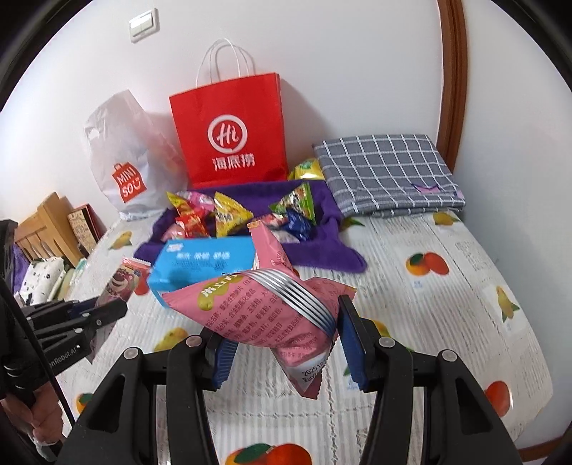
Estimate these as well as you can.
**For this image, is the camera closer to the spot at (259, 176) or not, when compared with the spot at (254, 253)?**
No.

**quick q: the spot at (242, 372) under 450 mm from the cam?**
Yes.

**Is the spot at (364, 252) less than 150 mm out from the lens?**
No.

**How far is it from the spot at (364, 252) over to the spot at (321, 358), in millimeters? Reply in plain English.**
approx 264 mm

